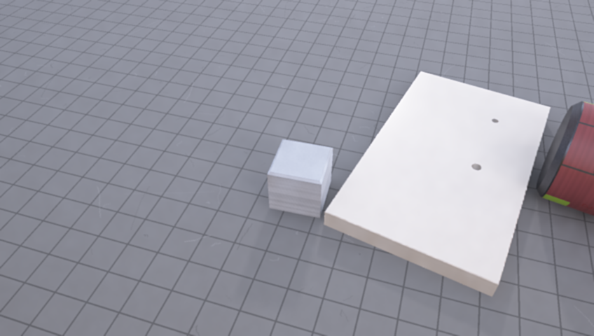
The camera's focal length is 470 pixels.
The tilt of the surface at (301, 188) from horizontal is 90°.
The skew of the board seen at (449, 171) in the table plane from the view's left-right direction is 61°.
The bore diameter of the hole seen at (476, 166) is 0.007 meters.
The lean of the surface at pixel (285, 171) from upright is 88°.
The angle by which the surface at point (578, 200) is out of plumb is 16°.
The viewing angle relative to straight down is 46°.
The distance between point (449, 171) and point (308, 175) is 0.103 meters.
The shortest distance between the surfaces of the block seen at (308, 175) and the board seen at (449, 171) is 0.004 meters.
